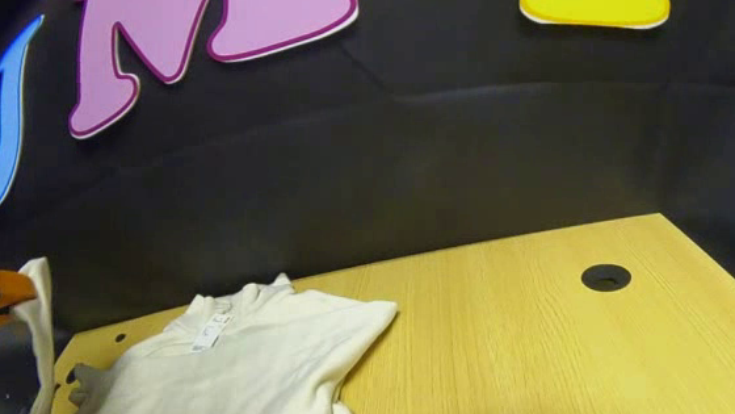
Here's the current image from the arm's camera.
the spot at pixel <503, 54> ↔ the cream long-sleeved garment @ <226, 401> distance (centimeters) ... 47.1
the cream long-sleeved garment @ <226, 401> camera depth (centimeters) ... 36.7
farther from lens, the spot at pixel <410, 147> or the wooden table @ <567, 401> ... spot at pixel <410, 147>
Euclidean the spot at pixel <706, 41>–the wooden table @ <567, 401> (centimeters) ... 47.5
straight-line distance the spot at pixel <477, 182> to the spot at pixel <533, 83> (centimeters) ... 14.6
